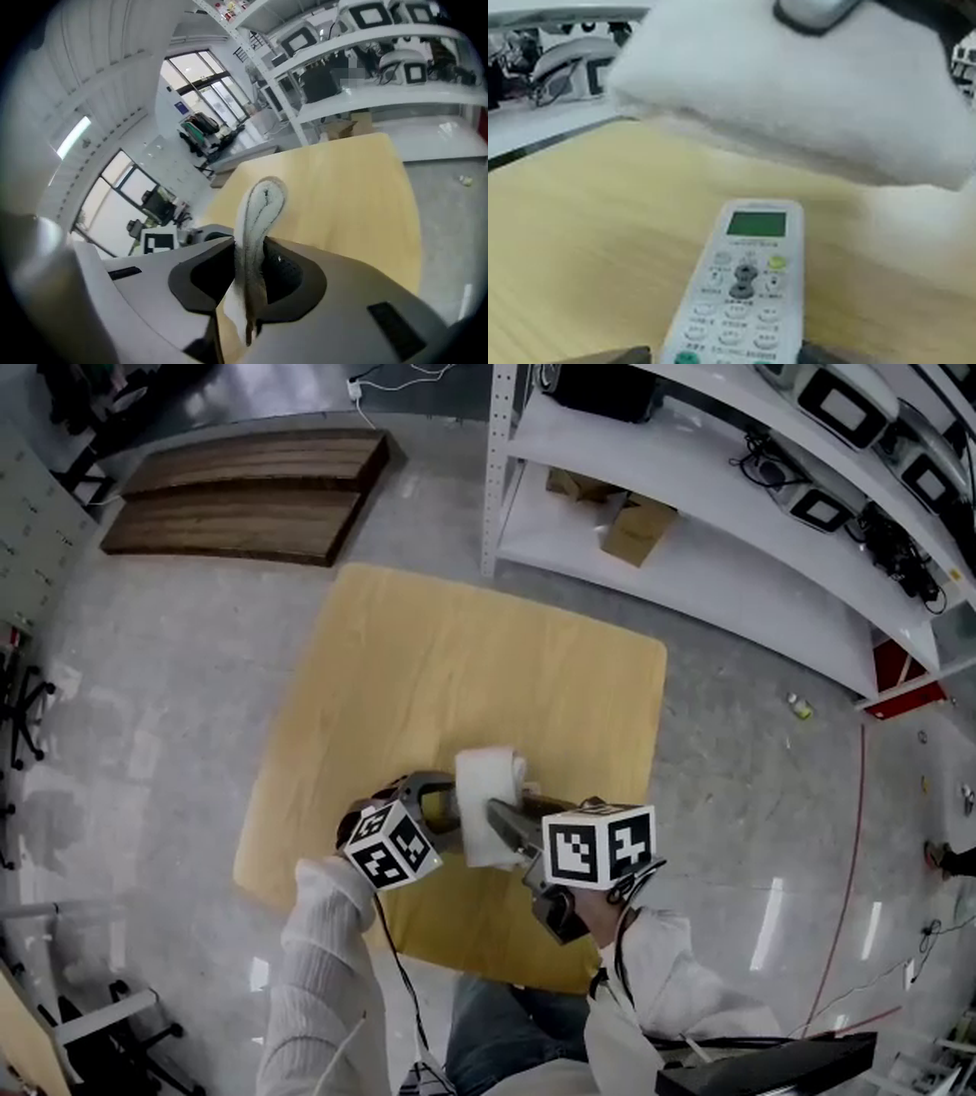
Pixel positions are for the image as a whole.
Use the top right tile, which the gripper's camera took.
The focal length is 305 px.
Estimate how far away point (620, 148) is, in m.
0.339
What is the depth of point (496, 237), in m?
0.196
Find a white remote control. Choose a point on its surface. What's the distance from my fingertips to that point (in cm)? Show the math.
Where the fingertips would meet: at (741, 342), depth ~ 11.0 cm
White remote control: at (732, 318), depth ~ 10.2 cm
Ahead = object depth - fingertip depth = 10.2 - 11.0 = -0.8 cm
Right of the fingertips ~ -0.4 cm
Down from the fingertips ~ -1.3 cm
Straight-line distance = sqrt(ahead**2 + right**2 + down**2) = sqrt((-0.8)**2 + (-0.4)**2 + (-1.3)**2) = 1.6 cm
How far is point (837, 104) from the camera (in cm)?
10.2
